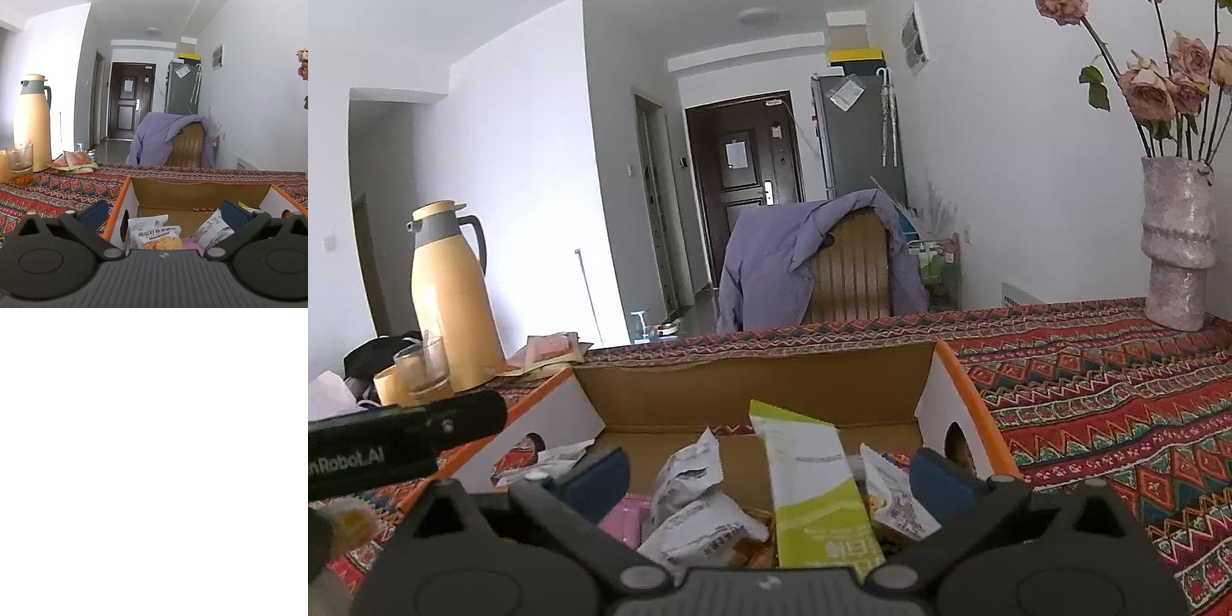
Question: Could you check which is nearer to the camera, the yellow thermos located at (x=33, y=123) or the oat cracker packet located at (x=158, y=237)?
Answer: oat cracker packet

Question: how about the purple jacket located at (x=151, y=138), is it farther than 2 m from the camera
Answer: No.

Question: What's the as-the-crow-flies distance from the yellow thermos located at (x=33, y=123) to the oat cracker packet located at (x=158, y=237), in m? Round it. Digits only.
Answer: 0.50

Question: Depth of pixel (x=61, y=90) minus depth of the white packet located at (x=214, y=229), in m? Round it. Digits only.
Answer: 2.10

